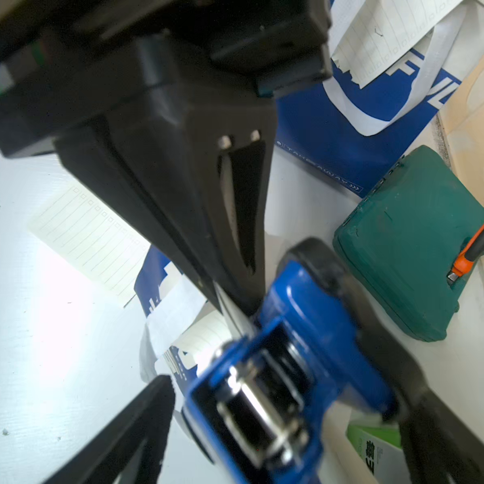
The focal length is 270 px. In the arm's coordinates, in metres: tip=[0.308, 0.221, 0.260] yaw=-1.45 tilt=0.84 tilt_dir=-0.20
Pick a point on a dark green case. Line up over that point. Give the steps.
Dark green case: pixel (402, 237)
Where the gripper would land: (280, 391)
Gap right in the picture ≈ 0.250 m
Gap up in the picture ≈ 0.140 m
Picture right, in the arm's axes = (cos(yaw), sin(yaw)) = (cos(-1.45), sin(-1.45)) = (0.121, -0.993)
Picture up, in the arm's axes = (-sin(yaw), cos(yaw)) = (0.993, 0.121)
Move = gap right × picture right + gap up × picture up = 0.250 × (0.121, -0.993) + 0.140 × (0.993, 0.121) = (0.169, -0.231) m
New position = tip + move = (0.308, 0.221) + (0.169, -0.231) = (0.477, -0.010) m
Length of the move = √(0.169² + (-0.231)²) = 0.286 m
Lined up already (within 0.02 m)? 0.286 ≥ 0.02, so no
